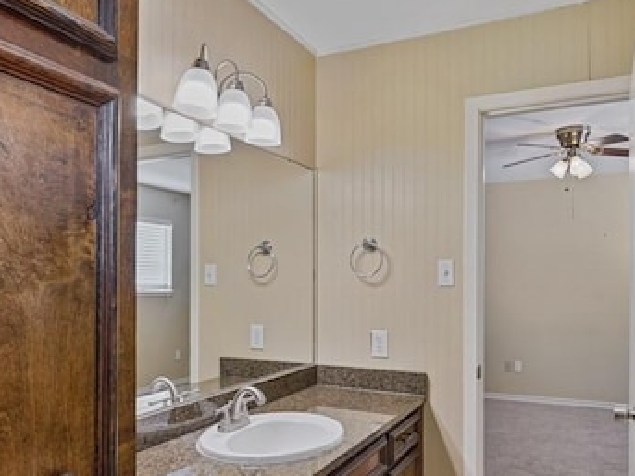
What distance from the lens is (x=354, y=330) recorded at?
8.41ft

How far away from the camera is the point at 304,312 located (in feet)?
8.57

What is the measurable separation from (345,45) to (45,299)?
2294 mm

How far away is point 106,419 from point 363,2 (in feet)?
6.73

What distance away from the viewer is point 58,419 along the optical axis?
2.26 feet

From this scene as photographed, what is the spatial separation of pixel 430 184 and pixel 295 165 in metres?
0.66

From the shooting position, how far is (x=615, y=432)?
173 inches

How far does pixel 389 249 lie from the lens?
2.53 m

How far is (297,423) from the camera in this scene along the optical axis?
194 centimetres

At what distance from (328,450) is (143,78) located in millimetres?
1330

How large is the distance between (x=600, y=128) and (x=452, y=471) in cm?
334

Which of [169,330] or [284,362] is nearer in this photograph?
[169,330]

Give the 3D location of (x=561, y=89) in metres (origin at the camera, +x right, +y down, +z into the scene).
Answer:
(1.03, -0.61, 2.26)

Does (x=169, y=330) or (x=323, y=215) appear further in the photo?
(x=323, y=215)

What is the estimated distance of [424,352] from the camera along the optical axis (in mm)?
2400

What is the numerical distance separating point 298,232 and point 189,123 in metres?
0.84

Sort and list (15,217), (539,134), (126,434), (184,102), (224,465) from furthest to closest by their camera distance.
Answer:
(539,134), (184,102), (224,465), (126,434), (15,217)

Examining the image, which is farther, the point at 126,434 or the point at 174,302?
the point at 174,302

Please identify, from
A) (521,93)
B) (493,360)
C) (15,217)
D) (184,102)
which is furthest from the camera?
(493,360)

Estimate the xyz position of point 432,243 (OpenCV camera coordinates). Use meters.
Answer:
(0.53, 0.03, 2.44)

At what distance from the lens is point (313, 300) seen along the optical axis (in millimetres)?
2647

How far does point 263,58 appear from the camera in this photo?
244cm

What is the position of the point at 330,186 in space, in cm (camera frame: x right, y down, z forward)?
(7, -25, 271)
